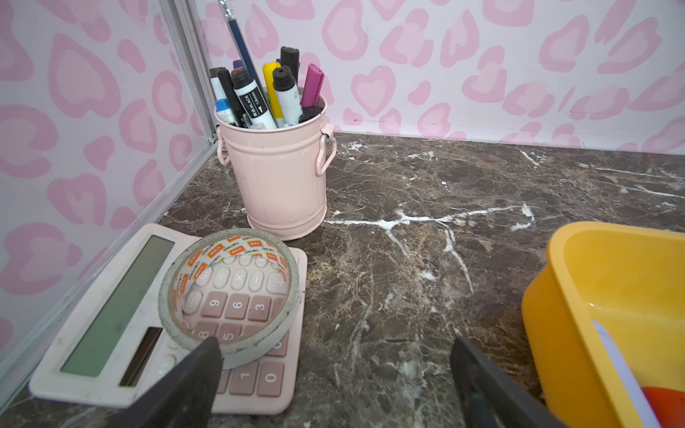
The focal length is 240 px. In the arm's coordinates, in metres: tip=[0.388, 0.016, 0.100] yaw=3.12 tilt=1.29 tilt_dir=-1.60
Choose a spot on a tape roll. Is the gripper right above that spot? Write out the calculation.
Tape roll: pixel (229, 243)
Spot straight below the gripper: (332, 404)
Error right in the image ~ -0.085 m
Error up in the image ~ 0.093 m
Image right, in the arm's axes = (cos(yaw), sin(yaw)) = (cos(3.12), sin(3.12)) = (-1.000, 0.022)
Image up, in the arm's axes = (-sin(yaw), cos(yaw)) = (-0.022, -1.000)
Move = error right * image right + error up * image up = -0.085 * (-1.000, 0.022) + 0.093 * (-0.022, -1.000) = (0.083, -0.095) m
Goal = tip + move = (0.388, 0.016) + (0.083, -0.095) = (0.471, -0.079) m
Distance to move = sqrt(0.083**2 + (-0.095)**2) = 0.126 m
Lined up (within 0.02 m)? 0.126 >= 0.02, so no
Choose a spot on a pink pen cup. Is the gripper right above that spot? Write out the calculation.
Pink pen cup: pixel (279, 161)
Spot straight below the gripper: (332, 404)
Error right in the image ~ -0.044 m
Error up in the image ~ 0.130 m
Image right, in the arm's axes = (cos(yaw), sin(yaw)) = (cos(3.12), sin(3.12)) = (-1.000, 0.022)
Image up, in the arm's axes = (-sin(yaw), cos(yaw)) = (-0.022, -1.000)
Move = error right * image right + error up * image up = -0.044 * (-1.000, 0.022) + 0.130 * (-0.022, -1.000) = (0.041, -0.131) m
Goal = tip + move = (0.388, 0.016) + (0.041, -0.131) = (0.429, -0.115) m
Distance to move = sqrt(0.041**2 + (-0.131)**2) = 0.137 m
Lined up (within 0.02 m)? 0.137 >= 0.02, so no
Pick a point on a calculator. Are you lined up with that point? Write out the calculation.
Calculator: pixel (112, 351)
Spot straight below the gripper: (332, 404)
Error right in the image ~ -0.139 m
Error up in the image ~ 0.020 m
Image right, in the arm's axes = (cos(yaw), sin(yaw)) = (cos(3.12), sin(3.12)) = (-1.000, 0.022)
Image up, in the arm's axes = (-sin(yaw), cos(yaw)) = (-0.022, -1.000)
Move = error right * image right + error up * image up = -0.139 * (-1.000, 0.022) + 0.020 * (-0.022, -1.000) = (0.139, -0.023) m
Goal = tip + move = (0.388, 0.016) + (0.139, -0.023) = (0.527, -0.007) m
Distance to move = sqrt(0.139**2 + (-0.023)**2) = 0.141 m
Lined up (within 0.02 m)? 0.141 >= 0.02, so no
